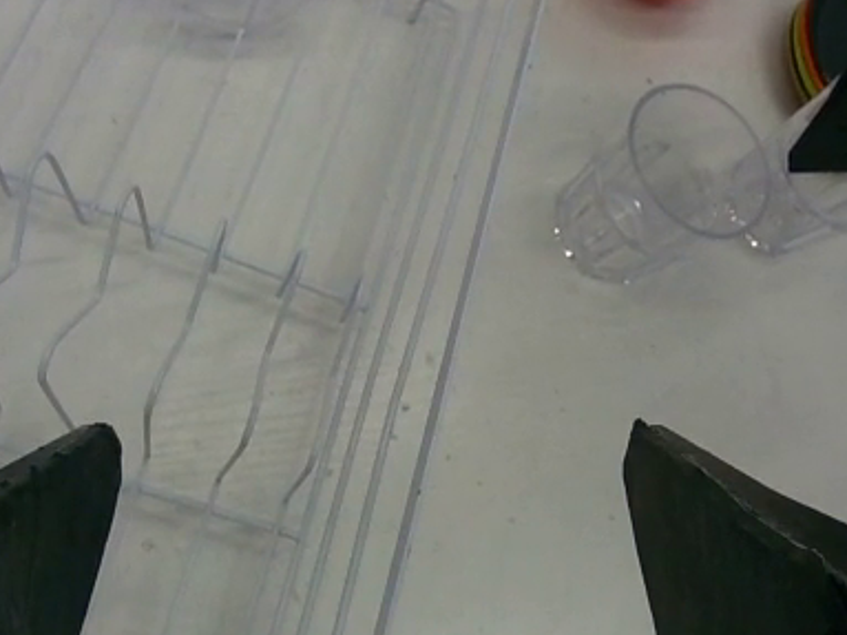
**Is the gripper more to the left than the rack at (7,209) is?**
no

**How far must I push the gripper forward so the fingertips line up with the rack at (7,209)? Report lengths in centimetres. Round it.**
22

